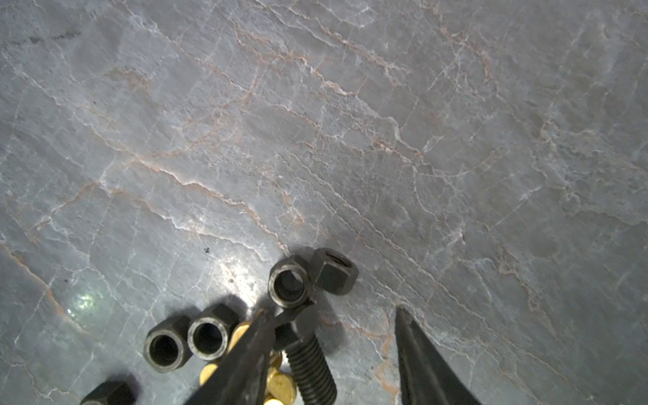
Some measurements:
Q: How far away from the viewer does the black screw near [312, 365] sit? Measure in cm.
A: The black screw near [312, 365] sits about 10.5 centimeters away.
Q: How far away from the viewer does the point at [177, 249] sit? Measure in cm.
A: The point at [177, 249] sits about 12.2 centimeters away.
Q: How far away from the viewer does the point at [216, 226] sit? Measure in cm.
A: The point at [216, 226] sits about 12.1 centimeters away.
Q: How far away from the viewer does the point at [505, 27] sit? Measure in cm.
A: The point at [505, 27] sits about 11.4 centimeters away.
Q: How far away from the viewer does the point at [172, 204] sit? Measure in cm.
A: The point at [172, 204] sits about 12.1 centimeters away.
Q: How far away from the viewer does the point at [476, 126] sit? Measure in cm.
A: The point at [476, 126] sits about 11.6 centimeters away.
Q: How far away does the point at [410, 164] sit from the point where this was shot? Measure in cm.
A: Roughly 11.7 centimeters from the viewpoint.
